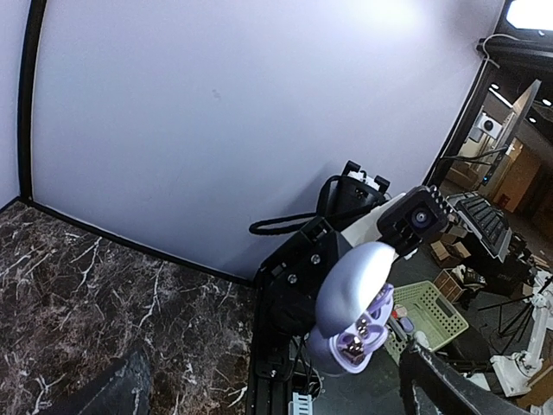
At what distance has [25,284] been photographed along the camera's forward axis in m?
0.45

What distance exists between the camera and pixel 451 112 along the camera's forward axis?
1.800ft

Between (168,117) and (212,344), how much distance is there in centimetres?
47.2

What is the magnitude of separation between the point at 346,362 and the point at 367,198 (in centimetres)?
19.1

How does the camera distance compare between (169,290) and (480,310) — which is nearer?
(169,290)

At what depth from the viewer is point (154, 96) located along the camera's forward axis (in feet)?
1.85

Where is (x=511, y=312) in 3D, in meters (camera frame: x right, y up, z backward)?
(2.958, -1.265, -2.615)

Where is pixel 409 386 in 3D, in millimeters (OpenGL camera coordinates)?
(49, -62, -83)

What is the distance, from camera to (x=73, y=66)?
52.5 centimetres

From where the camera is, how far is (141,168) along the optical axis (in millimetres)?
643

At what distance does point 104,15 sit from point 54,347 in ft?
2.17

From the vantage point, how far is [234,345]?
546mm

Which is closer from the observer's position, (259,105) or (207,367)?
(207,367)

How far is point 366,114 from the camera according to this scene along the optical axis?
56.8cm

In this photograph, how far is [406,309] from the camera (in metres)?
0.81

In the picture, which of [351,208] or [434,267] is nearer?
[351,208]

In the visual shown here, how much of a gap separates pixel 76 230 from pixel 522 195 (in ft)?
18.04

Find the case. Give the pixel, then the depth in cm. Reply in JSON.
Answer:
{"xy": [355, 285], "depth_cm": 11.5}
